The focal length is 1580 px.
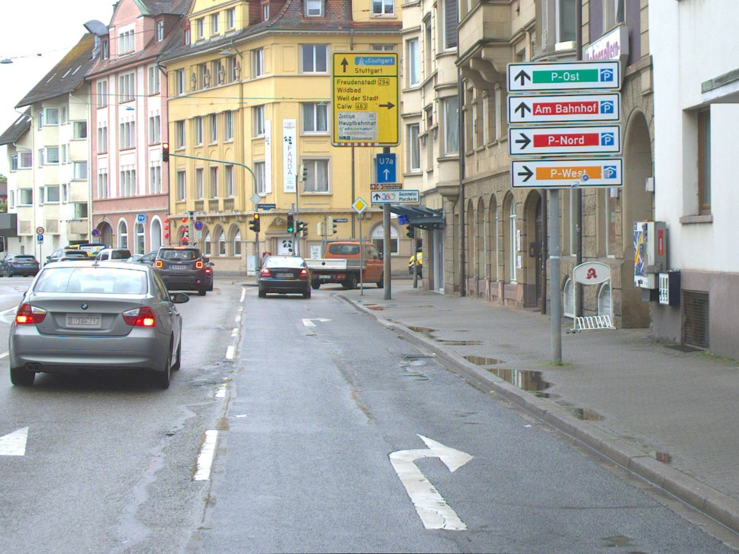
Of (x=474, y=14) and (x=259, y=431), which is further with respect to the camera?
(x=474, y=14)

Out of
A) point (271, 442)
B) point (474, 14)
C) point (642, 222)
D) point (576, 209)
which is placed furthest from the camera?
point (474, 14)

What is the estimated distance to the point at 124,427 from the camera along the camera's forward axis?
1371cm

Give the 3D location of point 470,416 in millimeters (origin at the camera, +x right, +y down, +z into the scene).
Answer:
(995, 1365, 15608)

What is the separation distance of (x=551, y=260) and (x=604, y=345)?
14.1 m

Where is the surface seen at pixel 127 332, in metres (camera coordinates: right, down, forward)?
(-2.51, 0.57, 16.46)

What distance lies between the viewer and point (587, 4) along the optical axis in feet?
109

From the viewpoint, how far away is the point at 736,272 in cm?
2114

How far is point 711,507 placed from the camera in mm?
10052

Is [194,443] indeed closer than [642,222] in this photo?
Yes

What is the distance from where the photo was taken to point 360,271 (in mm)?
63646

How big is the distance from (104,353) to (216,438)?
370 cm

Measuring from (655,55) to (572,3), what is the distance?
5.95 m

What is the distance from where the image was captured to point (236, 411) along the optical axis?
15.0 meters

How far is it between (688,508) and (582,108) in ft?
37.5

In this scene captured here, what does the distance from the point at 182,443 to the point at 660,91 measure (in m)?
14.6

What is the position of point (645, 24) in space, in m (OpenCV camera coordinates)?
(4.59, -4.18, 26.34)

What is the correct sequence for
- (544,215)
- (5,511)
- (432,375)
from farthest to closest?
(544,215) > (432,375) > (5,511)

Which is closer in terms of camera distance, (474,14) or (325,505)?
(325,505)

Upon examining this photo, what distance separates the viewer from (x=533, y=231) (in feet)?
124

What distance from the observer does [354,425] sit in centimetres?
1418

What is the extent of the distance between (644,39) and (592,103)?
5.85 m

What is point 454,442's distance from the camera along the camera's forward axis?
13268mm
